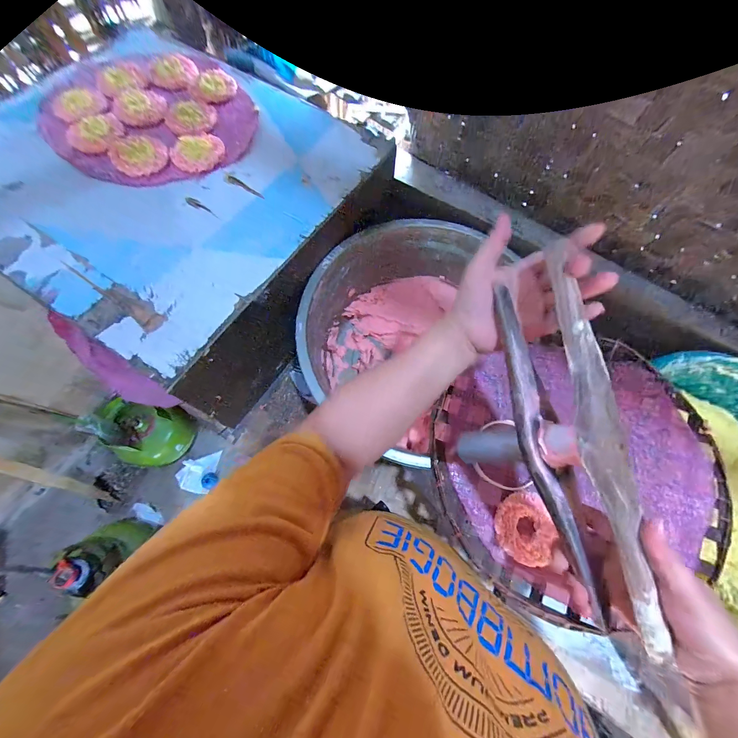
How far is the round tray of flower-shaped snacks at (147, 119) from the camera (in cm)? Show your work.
Edges: (40, 133), (256, 108)
Real size ~ 34.9 cm
Size in the image = sqrt((256 - 40)**2 + (133 - 108)**2) = 217 px
Focal length ~ 320 px
Depth = focal length * real size / size in the image = 320 * 34.9 / 217 = 51.5 cm
